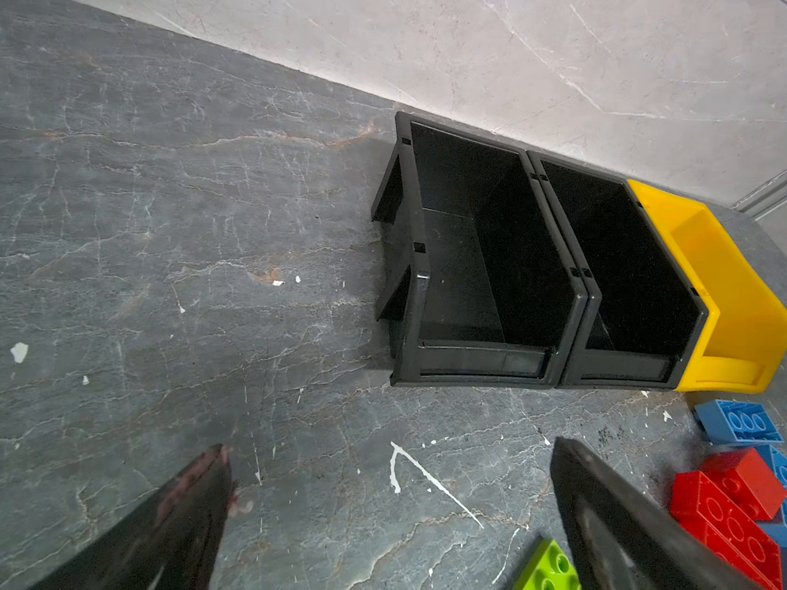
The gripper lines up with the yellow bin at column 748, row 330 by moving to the right.
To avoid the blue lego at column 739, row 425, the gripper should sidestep left.
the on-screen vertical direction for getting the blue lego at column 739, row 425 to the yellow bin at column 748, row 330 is up
